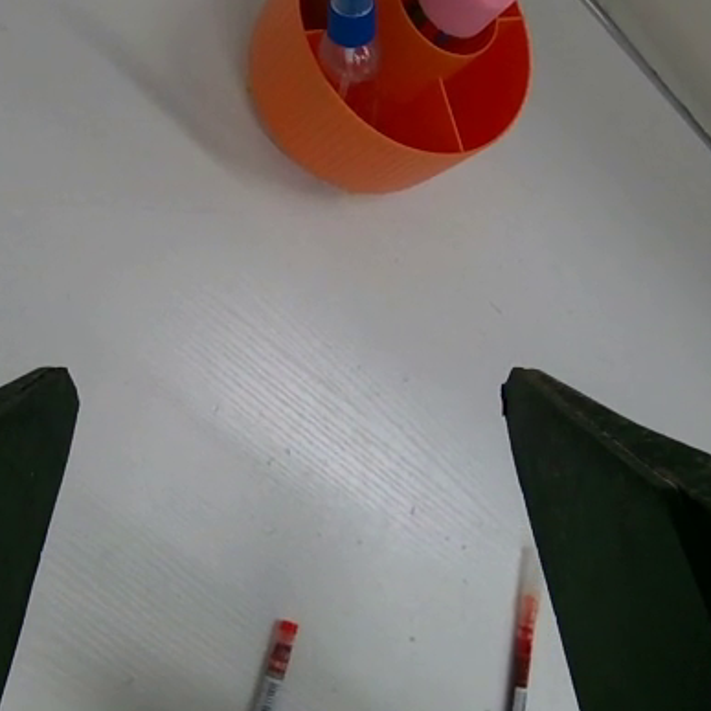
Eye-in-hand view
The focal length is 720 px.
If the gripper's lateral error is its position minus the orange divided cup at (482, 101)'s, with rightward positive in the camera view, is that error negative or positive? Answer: negative
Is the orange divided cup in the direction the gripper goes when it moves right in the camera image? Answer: yes
